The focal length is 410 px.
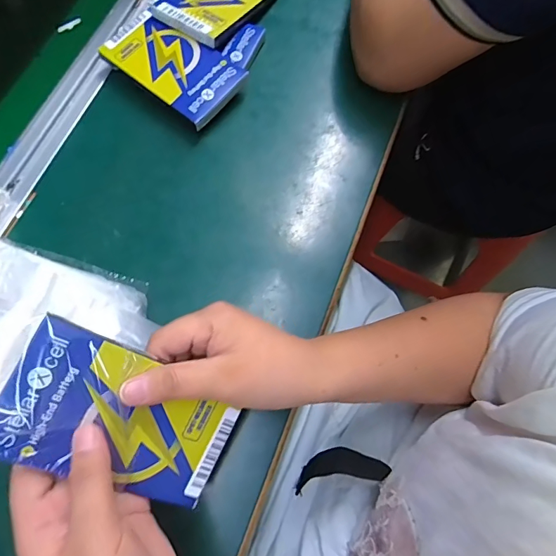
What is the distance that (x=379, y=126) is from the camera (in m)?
0.419

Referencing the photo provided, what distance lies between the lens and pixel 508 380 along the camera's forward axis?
0.267m

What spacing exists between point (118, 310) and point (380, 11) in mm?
338

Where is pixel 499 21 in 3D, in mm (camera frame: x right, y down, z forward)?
(194, -225, 363)

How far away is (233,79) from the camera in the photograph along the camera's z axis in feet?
1.305

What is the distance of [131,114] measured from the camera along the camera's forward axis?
40.9 centimetres

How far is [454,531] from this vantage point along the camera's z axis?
0.221m

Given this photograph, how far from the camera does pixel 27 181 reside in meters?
0.385

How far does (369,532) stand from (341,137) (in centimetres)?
33.6

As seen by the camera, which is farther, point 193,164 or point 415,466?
point 193,164

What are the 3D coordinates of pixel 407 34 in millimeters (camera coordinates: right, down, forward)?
(108, -205, 346)

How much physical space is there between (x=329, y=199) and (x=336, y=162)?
0.131ft

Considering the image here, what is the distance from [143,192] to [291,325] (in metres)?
0.191

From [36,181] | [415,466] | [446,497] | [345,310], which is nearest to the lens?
[446,497]

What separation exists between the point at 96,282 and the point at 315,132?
0.254m

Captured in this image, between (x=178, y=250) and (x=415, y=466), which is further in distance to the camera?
(x=178, y=250)

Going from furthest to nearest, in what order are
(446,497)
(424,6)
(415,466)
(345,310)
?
(345,310) → (424,6) → (415,466) → (446,497)

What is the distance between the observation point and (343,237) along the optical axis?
378 mm

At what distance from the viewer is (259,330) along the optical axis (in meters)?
0.260

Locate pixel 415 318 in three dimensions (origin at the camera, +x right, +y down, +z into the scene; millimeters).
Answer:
(103, 30, 316)

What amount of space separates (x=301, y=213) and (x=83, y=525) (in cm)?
28.6

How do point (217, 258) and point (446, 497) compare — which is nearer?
point (446, 497)

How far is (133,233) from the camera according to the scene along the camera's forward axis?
373 mm
